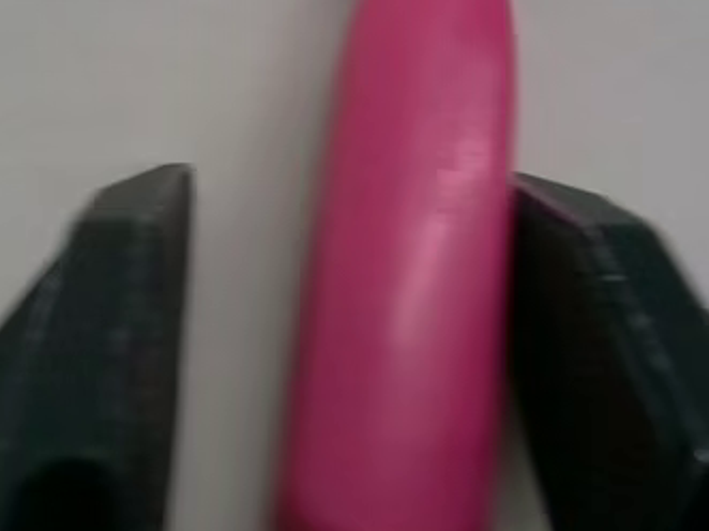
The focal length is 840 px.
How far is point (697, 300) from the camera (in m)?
0.069
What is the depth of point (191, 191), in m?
0.094
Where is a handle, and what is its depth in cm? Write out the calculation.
Pixel: (408, 228)
Edges: (317, 209), (508, 233)
Span in the image = √((508 − 317)² + (233 − 209)²) = 193 px
True span ≈ 2.1 cm
Depth = focal length × true span / span in the image = 840 × 2.1 / 193 = 9.1 cm
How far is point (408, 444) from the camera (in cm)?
7.5
